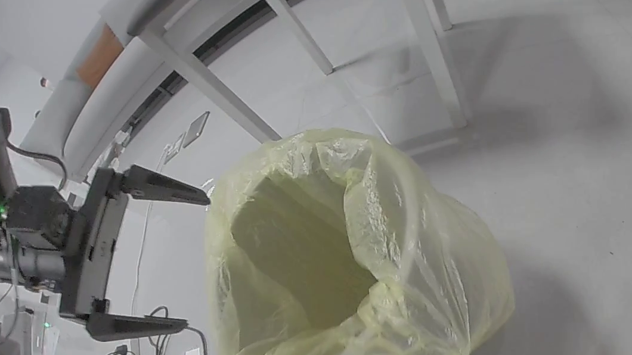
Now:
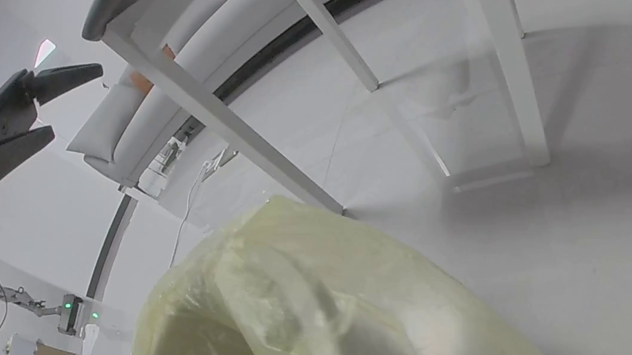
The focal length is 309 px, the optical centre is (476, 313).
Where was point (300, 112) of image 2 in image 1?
[261, 93]
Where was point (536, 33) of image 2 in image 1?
[461, 25]
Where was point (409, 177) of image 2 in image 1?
hidden
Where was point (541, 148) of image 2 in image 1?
[460, 114]
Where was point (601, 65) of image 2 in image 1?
[510, 50]
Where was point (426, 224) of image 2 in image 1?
hidden
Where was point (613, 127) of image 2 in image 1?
[514, 97]
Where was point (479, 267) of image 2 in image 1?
hidden
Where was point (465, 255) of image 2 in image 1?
hidden
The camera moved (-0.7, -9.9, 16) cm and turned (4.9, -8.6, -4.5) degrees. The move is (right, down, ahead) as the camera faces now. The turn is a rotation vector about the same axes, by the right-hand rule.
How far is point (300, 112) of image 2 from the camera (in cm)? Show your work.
Match in image 1: (261, 93)
Lens distortion: too large to triangulate
Depth ≈ 70.8 cm
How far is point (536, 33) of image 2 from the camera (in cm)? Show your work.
Match in image 1: (461, 25)
Lens distortion: too large to triangulate
Depth ≈ 46.9 cm
